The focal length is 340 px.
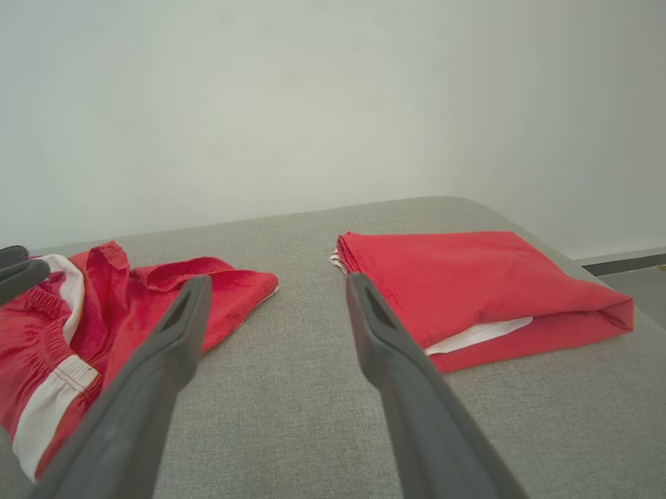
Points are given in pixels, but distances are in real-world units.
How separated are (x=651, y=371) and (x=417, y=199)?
368mm

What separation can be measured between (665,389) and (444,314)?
16.2cm

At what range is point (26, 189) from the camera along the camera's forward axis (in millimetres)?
566

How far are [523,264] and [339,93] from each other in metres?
0.43

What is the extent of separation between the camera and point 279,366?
25.7cm

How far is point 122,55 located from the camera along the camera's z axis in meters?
0.52

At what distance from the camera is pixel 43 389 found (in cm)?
19.2

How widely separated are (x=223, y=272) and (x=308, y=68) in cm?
41.6

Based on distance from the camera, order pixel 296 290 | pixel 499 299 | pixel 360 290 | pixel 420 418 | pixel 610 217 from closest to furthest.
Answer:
1. pixel 420 418
2. pixel 360 290
3. pixel 499 299
4. pixel 296 290
5. pixel 610 217

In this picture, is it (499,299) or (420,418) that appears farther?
(499,299)

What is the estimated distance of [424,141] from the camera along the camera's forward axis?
26.32 inches

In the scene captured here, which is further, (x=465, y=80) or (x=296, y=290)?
(x=465, y=80)

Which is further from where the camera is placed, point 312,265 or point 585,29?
point 585,29

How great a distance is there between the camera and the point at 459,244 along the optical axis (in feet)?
1.18

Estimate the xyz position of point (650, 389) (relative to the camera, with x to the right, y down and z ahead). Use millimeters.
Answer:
(224, 99, 251)

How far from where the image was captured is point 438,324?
0.838 feet

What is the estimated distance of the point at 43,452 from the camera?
0.17 meters

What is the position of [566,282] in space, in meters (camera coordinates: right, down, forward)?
(0.183, 0.027, 0.288)

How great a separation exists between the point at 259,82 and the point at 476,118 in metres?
0.40

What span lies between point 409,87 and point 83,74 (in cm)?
53.9

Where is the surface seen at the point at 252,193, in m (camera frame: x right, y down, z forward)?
(-0.155, -0.110, 0.652)

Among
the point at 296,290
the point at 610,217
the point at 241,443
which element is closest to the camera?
the point at 241,443

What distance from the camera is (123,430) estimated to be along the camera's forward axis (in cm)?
5.5
